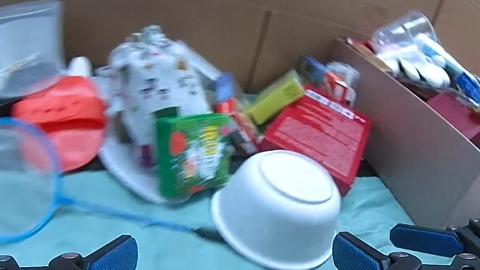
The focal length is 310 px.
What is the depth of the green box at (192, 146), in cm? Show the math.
Actual size ≈ 6.5 cm
Opposite edges: (191, 114), (194, 194)
Size in pixels = √((194 - 191)² + (194 - 114)²) = 80 px
Depth = focal length · actual size / size in pixels = 310 · 6.5 / 80 = 25.2 cm
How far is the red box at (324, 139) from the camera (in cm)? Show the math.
Actual size ≈ 10.2 cm
Opposite edges: (279, 113), (360, 160)
Size in pixels = √((360 - 279)² + (160 - 113)²) = 94 px
Depth = focal length · actual size / size in pixels = 310 · 10.2 / 94 = 33.6 cm
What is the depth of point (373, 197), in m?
0.328
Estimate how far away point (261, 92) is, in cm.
46.3
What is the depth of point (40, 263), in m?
0.176
